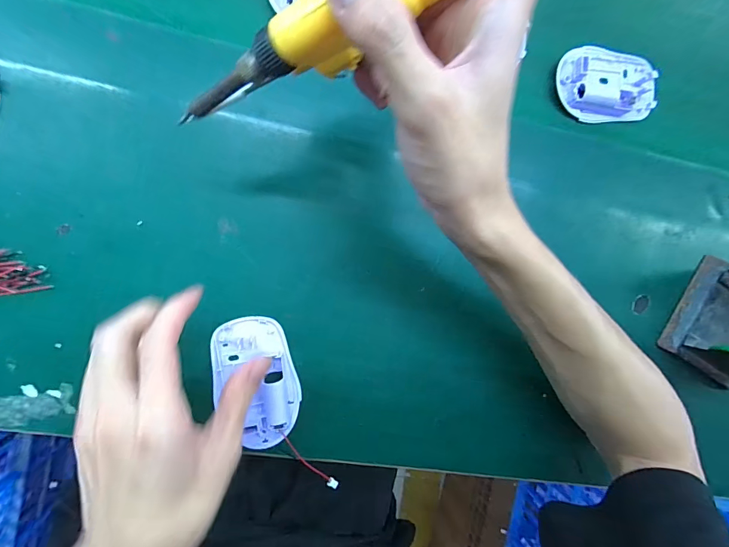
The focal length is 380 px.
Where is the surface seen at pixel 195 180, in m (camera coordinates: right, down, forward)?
(-0.124, -0.068, 0.281)

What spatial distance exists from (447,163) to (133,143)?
238mm

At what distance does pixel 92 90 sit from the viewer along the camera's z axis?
0.269 m

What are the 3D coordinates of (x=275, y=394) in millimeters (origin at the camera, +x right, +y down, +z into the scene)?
(-66, 90, 285)

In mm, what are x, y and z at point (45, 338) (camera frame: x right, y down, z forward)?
(-230, 47, 276)

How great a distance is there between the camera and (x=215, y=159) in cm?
28.1

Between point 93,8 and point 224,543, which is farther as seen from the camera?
point 224,543

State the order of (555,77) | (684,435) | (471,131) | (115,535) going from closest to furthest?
(471,131), (115,535), (684,435), (555,77)

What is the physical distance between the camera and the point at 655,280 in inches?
13.22

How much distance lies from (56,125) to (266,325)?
20.2cm

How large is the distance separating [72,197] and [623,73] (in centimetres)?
45.3

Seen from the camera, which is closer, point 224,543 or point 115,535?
point 115,535

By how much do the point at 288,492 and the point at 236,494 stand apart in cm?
4.7

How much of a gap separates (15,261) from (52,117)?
10.3 centimetres

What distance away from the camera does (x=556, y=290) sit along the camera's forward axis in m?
0.207

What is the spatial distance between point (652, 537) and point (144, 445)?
28.8 centimetres

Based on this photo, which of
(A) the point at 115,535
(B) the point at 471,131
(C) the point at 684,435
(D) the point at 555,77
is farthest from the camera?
(D) the point at 555,77

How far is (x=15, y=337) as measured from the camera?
27.2 cm

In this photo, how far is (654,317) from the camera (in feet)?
1.118

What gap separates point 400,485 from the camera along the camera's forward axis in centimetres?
105.4

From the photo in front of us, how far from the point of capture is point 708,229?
0.341 m

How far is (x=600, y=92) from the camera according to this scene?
319mm
